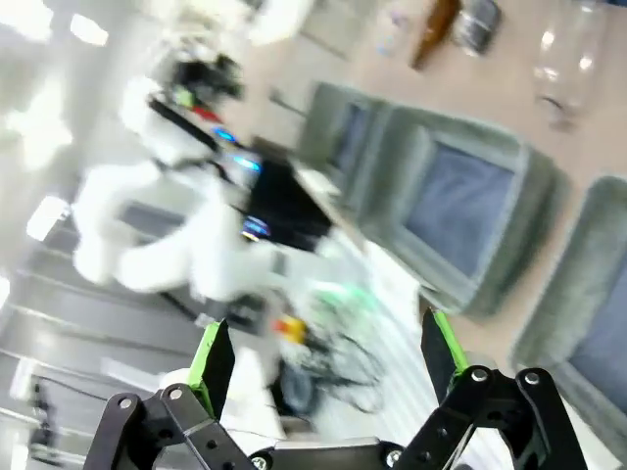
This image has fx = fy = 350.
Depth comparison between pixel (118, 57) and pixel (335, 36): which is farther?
pixel (118, 57)
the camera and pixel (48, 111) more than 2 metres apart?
yes
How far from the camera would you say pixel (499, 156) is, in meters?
0.45
